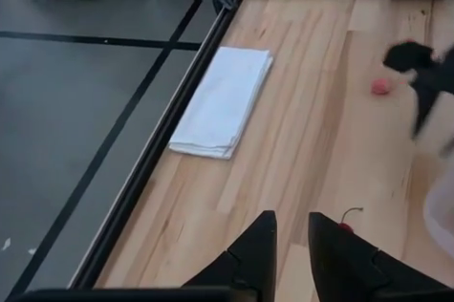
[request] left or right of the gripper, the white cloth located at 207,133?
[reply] I'd say left.
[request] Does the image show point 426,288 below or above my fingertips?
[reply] Point 426,288 appears below the fingertips in the image.
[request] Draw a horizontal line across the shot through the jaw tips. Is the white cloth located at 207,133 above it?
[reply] Yes.
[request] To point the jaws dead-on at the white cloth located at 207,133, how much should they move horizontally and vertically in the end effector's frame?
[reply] The gripper should go 4.1 in to the left and 2.1 in down.
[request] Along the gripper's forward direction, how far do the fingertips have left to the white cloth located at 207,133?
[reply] Approx. 16.1 in.
